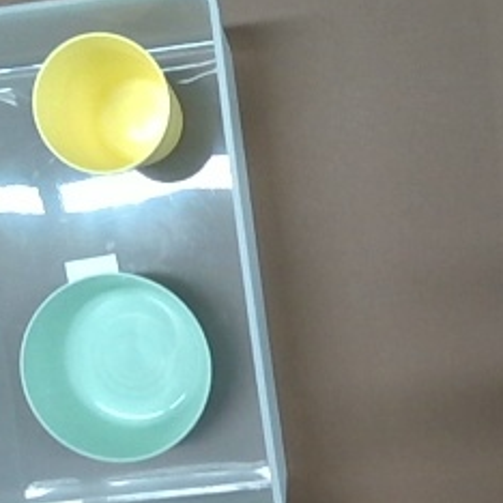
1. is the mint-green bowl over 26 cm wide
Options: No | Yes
No
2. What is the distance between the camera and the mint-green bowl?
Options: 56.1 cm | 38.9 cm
56.1 cm
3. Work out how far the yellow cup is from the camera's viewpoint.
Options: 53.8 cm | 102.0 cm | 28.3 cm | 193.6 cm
53.8 cm
